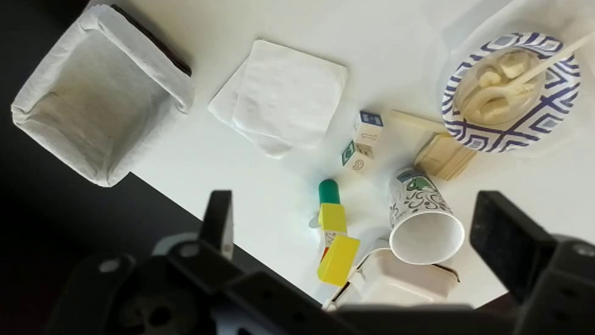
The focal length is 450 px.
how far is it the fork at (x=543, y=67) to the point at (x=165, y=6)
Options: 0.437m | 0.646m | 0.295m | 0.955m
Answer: 0.437m
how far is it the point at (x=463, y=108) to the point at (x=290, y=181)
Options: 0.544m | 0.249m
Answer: 0.249m
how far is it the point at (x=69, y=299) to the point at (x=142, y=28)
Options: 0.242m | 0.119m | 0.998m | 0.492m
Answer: 0.492m
